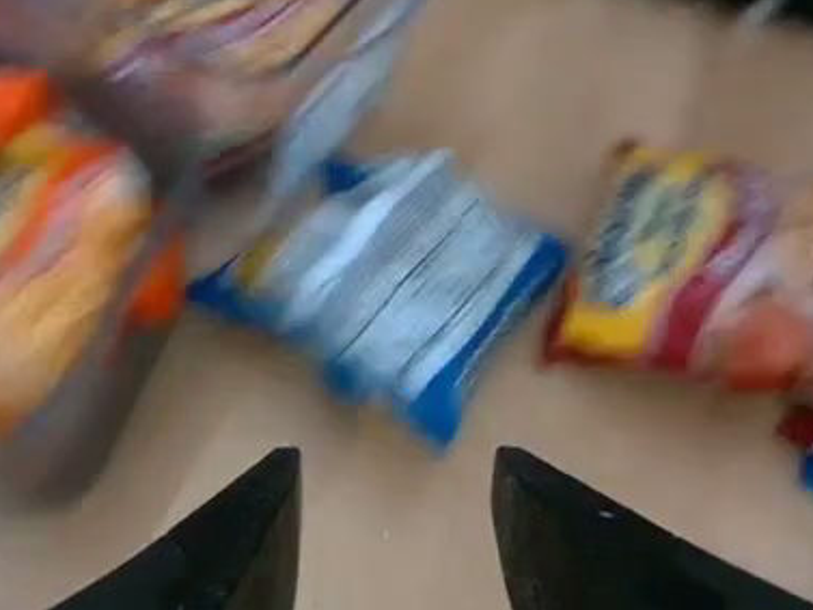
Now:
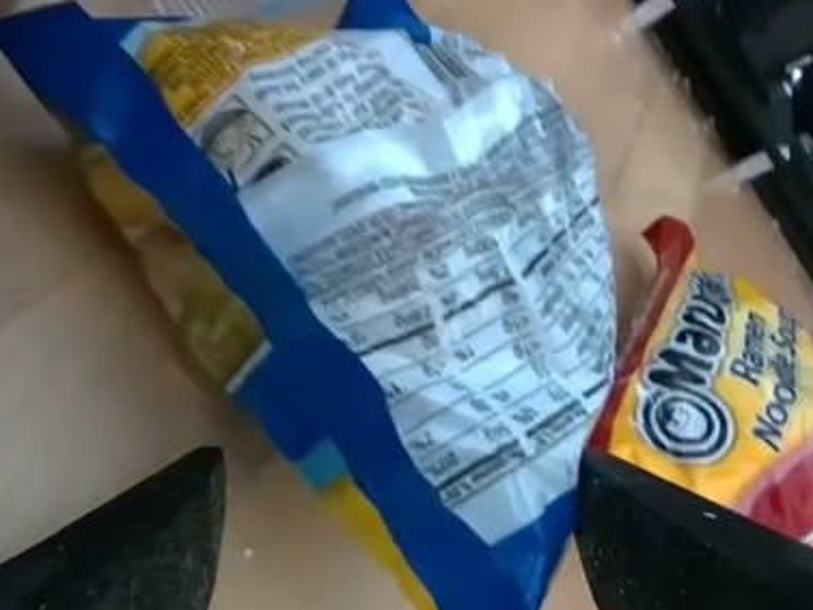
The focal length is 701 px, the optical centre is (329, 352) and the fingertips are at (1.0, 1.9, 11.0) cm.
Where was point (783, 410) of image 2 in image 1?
[677, 248]
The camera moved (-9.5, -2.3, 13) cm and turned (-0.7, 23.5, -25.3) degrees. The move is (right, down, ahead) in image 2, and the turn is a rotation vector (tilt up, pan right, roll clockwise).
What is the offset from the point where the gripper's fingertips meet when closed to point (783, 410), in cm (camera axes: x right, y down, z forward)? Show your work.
Same point in image 1: (677, 248)
Lens distortion: small
Corrected for the turn = (677, 248) rotated by (0.7, -23.5, 25.3) degrees = (384, 334)
Parallax in x = 384 - 783 = -399 px
Pixels from centre = 384 - 329 = 55 px
Depth = (focal length · move right - pixels from centre · move ahead) / parallax = (701 · (-9.5) - 55 · 13) / (-399) = (-6659.5 - 715) / (-399) = -7374.5 / (-399) = 18.5 cm
Right of the camera = (x - centre x) · depth / focal length = (783 - 329) · 18.5 / 701 = 12.0 cm
Down from the camera = (y - centre y) · depth / focal length = (410 - 352) · 18.5 / 701 = 1.5 cm
Offset = (right, down, depth) - fingertips = (12.0, 1.5, 18.5) - (1.0, 1.9, 11.0) = (11.0, -0.4, 7.5) cm
Between the fingers? no
